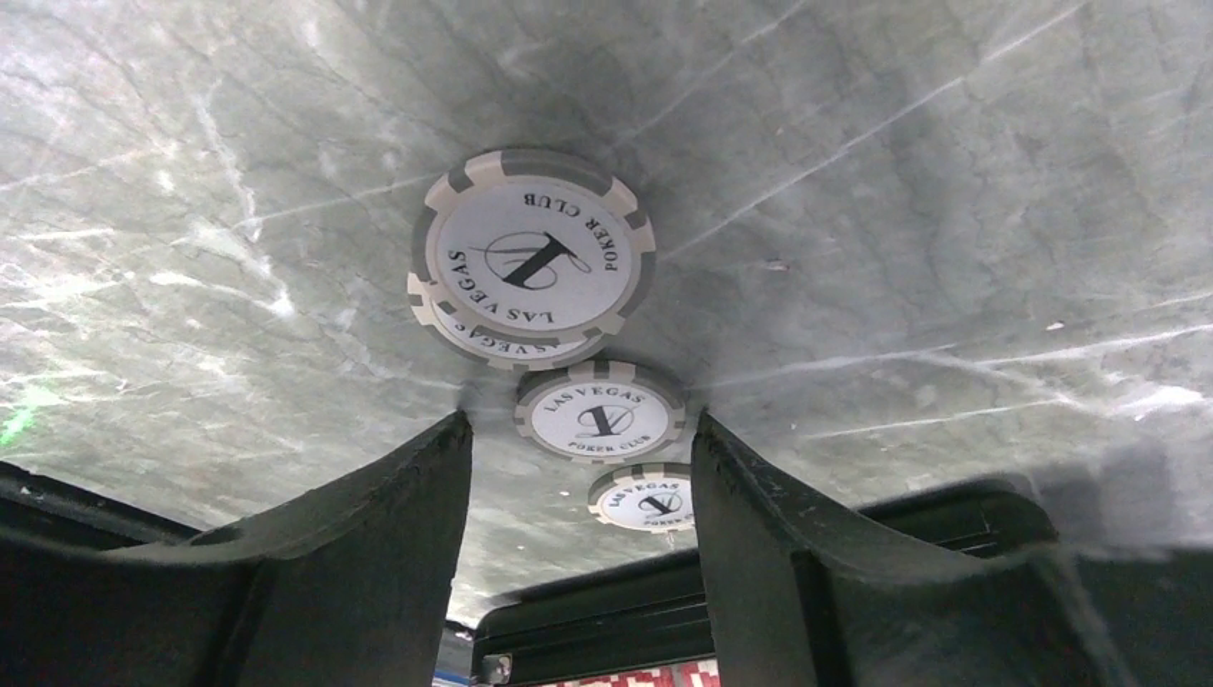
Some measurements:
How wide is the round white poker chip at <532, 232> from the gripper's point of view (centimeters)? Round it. I'd put it at 4 cm.
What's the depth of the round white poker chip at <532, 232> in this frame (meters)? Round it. It's roughly 0.10 m from the lens.
